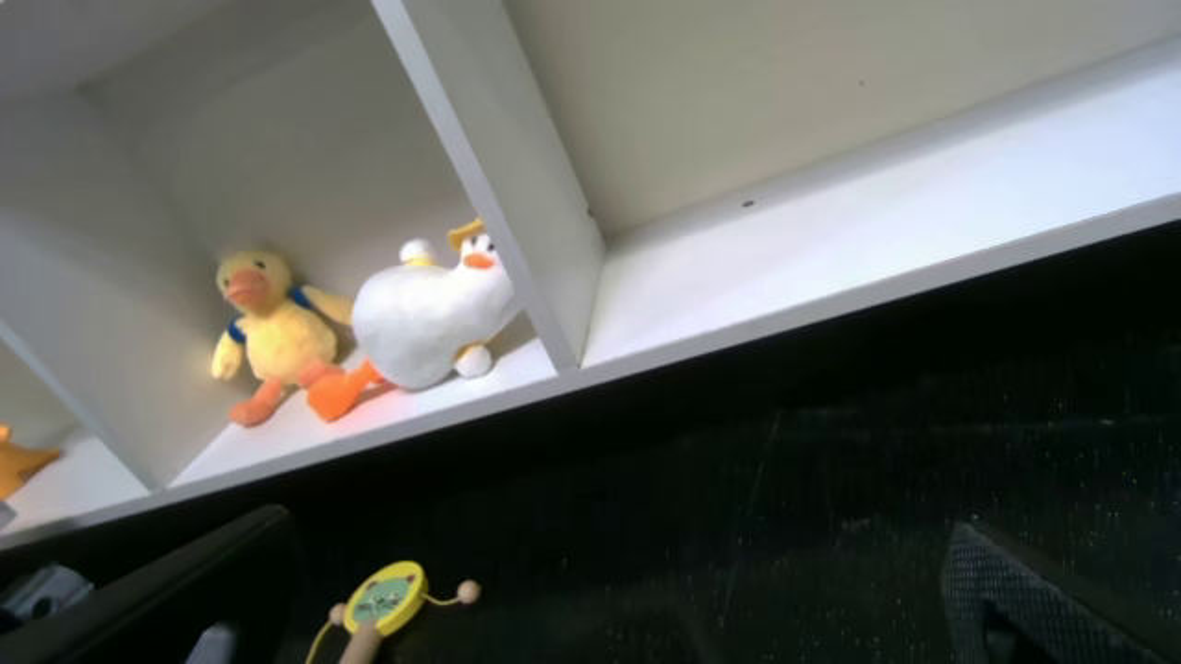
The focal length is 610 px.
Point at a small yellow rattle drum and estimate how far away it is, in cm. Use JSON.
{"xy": [388, 600], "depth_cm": 33.9}
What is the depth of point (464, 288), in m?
0.34
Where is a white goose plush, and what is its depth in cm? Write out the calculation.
Location: (432, 310)
Edge pixels: (385, 270), (424, 385)
Size in the image = √((424 − 385)² + (385 − 270)²) = 121 px
Actual size ≈ 7.3 cm
Depth = focal length × actual size / size in the image = 610 × 7.3 / 121 = 36.8 cm
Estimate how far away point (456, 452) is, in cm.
47.6
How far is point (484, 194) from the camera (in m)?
0.28
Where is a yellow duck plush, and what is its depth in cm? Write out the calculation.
Location: (281, 334)
Edge pixels: (277, 405), (286, 267)
Size in the image = √((286 − 277)² + (405 − 267)²) = 138 px
Actual size ≈ 10.6 cm
Depth = focal length × actual size / size in the image = 610 × 10.6 / 138 = 46.9 cm
